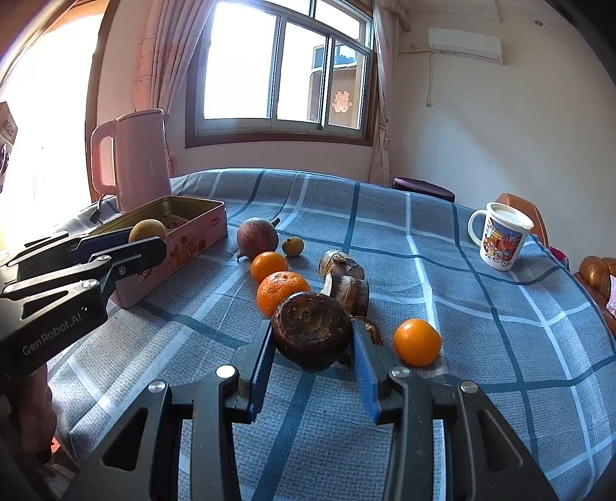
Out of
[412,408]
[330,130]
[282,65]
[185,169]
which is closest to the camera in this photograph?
[412,408]

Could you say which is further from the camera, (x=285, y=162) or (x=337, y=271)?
(x=285, y=162)

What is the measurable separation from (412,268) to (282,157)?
4.718 feet

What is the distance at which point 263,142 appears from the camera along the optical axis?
4.328 feet

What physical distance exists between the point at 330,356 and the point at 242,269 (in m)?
0.181

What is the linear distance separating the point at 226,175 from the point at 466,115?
238.8 cm

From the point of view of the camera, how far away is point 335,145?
1.781m

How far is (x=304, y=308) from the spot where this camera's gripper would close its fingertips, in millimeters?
25

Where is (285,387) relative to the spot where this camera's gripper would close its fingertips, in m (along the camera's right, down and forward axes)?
(-0.018, 0.047, 0.017)

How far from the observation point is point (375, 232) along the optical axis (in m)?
0.384

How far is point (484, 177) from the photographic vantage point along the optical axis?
5.637 ft

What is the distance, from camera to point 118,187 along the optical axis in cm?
36.5

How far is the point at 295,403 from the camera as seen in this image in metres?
0.136

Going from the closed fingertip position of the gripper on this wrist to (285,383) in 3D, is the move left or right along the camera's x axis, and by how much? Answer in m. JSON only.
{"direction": "left", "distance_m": 0.019}

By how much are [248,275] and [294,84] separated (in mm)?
1733

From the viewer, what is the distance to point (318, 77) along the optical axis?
1.454 metres

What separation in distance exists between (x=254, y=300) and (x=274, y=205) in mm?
264

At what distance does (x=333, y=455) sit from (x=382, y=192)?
1.424 feet

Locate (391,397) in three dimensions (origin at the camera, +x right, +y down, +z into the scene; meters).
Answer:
(0.028, 0.045, 0.069)

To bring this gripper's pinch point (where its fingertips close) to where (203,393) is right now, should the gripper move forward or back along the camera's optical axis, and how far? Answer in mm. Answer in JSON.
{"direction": "back", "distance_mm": 66}

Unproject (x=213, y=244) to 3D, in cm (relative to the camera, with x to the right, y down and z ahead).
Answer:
(-13.5, -2.9, 30.8)

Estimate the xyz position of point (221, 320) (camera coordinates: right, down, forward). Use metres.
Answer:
(-0.076, 0.048, 0.190)

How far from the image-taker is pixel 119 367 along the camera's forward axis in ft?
0.427

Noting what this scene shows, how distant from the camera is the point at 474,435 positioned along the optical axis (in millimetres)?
42

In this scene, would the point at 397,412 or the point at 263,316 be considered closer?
the point at 397,412

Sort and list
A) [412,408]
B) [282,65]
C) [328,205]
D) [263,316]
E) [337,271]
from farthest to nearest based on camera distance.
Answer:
[282,65]
[328,205]
[337,271]
[263,316]
[412,408]

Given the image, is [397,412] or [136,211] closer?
[397,412]
